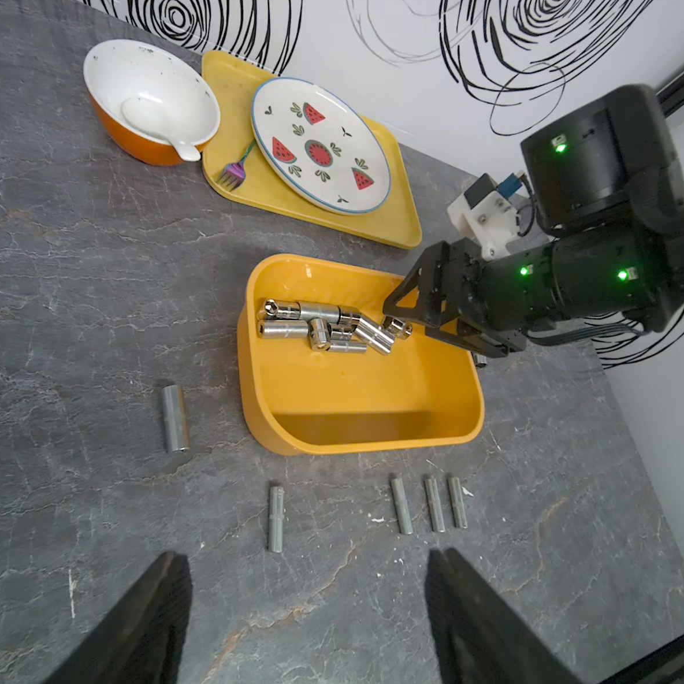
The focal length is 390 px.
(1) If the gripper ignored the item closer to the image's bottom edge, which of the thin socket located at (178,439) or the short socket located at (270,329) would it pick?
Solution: the short socket
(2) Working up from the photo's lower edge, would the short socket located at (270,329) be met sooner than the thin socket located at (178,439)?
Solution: no
